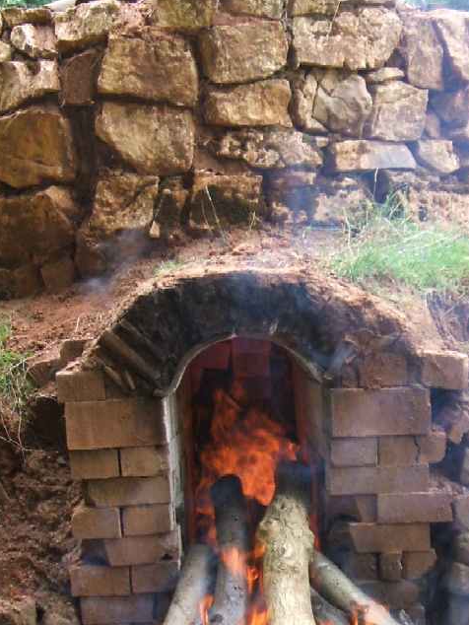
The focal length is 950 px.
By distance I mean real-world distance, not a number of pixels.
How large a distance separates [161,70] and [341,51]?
1032 mm

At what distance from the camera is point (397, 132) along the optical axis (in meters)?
5.62

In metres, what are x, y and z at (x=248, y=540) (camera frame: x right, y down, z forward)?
(0.07, 1.08, 4.43)

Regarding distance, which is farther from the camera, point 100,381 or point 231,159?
point 231,159

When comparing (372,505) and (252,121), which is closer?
(372,505)

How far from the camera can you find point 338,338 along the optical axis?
409cm

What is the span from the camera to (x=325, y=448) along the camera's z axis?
4.37 m

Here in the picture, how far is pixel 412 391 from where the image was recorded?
4165 millimetres

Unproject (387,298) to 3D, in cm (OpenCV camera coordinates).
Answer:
(71, -7, 441)

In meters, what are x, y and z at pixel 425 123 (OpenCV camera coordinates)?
(1.14, -1.12, 5.72)

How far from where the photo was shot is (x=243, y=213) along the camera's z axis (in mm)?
5338

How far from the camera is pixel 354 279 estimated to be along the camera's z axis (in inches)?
177

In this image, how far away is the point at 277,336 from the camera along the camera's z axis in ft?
13.5

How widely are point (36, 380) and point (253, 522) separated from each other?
1276 mm

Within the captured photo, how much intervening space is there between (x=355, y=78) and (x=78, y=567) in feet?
10.2

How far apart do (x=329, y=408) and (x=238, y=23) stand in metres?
2.33

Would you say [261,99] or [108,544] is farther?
[261,99]

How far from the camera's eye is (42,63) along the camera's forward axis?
5484 millimetres

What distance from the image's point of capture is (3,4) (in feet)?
44.9

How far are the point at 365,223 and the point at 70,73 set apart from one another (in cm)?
182

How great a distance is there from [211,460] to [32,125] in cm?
211
